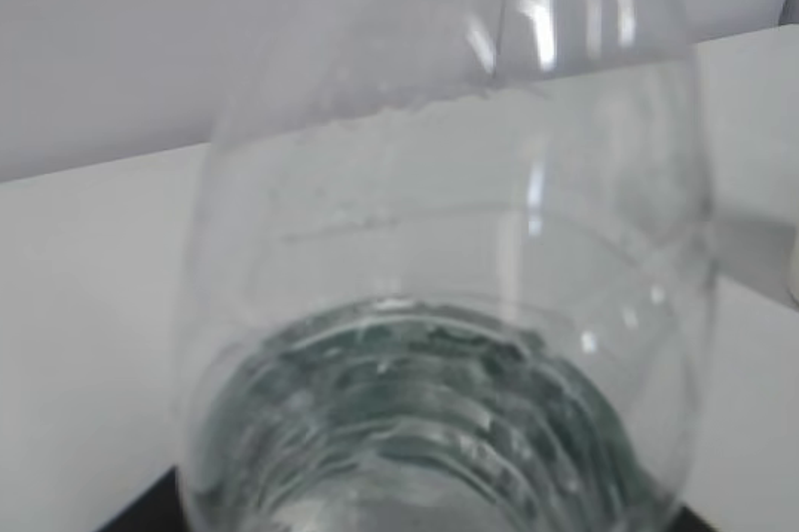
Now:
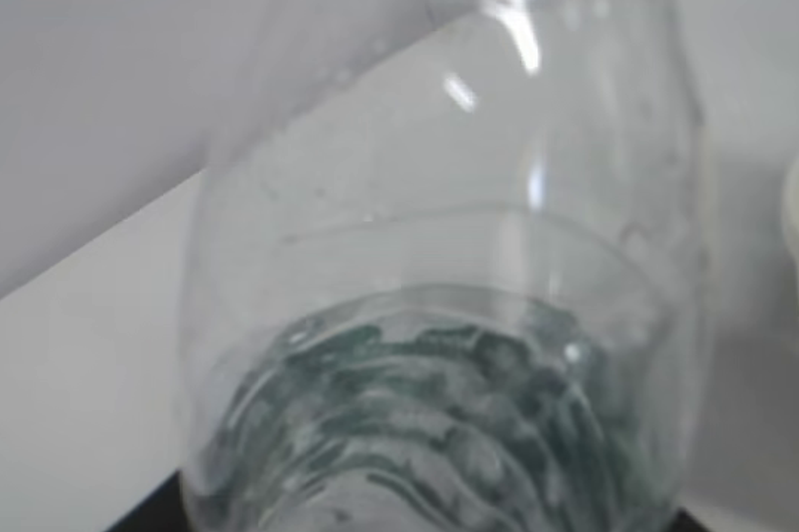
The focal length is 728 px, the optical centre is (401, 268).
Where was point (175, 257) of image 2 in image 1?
[162, 201]
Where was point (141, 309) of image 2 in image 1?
[107, 236]
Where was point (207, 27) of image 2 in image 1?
out of view
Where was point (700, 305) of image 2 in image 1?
[729, 386]
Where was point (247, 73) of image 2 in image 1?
[294, 58]
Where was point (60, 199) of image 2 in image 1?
[60, 109]
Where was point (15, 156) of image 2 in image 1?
[31, 44]
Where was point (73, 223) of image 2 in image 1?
[64, 140]
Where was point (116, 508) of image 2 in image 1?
[2, 418]
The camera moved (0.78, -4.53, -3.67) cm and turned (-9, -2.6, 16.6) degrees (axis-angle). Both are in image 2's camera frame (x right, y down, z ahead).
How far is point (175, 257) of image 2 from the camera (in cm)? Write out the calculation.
Match in image 1: (162, 201)
Lens distortion: small
With the camera's turn undone = (162, 201) rotated by (9, 2.6, -16.6) degrees = (168, 154)
Disparity in y = 154 - 257 = -103 px
Pixels from centre = 154 - 268 = -114 px
Depth = (focal length * move down - pixels from centre * move ahead) / disparity = (728 * (-4.53) - (-114) * (-3.67)) / (-103) = (-3297.84 - 418.38) / (-103) = -3716.22 / (-103) = 36.1 cm
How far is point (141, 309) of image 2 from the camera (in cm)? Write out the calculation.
Match in image 1: (107, 236)
Lens distortion: small
With the camera's turn undone = (107, 236) rotated by (9, 2.6, -16.6) degrees = (128, 204)
Disparity in y = 204 - 309 = -105 px
Pixels from centre = 204 - 268 = -64 px
Depth = (focal length * move down - pixels from centre * move ahead) / disparity = (728 * (-4.53) - (-64) * (-3.67)) / (-105) = (-3297.84 - 234.88) / (-105) = -3532.72 / (-105) = 33.6 cm
